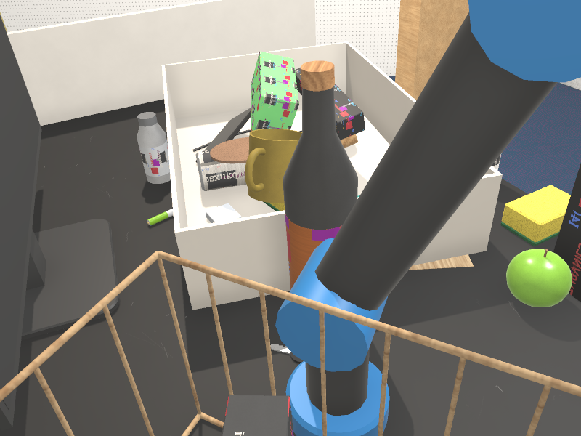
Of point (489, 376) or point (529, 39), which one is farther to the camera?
point (489, 376)

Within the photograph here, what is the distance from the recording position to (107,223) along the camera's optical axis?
2.570ft

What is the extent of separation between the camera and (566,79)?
0.23 metres

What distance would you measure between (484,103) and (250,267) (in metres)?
0.41

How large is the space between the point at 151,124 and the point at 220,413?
505mm

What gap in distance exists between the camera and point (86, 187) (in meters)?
0.90

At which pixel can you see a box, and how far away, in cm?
[273,92], 81.2 cm

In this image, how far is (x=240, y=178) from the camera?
2.734ft

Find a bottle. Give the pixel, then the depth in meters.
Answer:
(153, 148), 0.854 meters

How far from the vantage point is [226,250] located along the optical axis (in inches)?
23.45

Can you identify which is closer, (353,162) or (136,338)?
(136,338)

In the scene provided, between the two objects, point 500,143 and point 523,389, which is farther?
point 523,389

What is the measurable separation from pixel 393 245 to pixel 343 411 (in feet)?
0.67

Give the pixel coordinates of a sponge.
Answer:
(537, 215)

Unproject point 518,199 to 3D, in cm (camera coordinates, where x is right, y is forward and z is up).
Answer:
(32.5, 72.6, 2.6)

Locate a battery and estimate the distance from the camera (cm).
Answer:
(160, 217), 79.2 cm

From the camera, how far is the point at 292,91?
0.83 m

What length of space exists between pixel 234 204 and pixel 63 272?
0.27 metres

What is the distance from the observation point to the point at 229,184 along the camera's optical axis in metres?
0.84

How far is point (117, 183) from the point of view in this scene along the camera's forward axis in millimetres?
901

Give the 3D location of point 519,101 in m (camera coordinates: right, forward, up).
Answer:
(0.115, 0.256, 0.058)
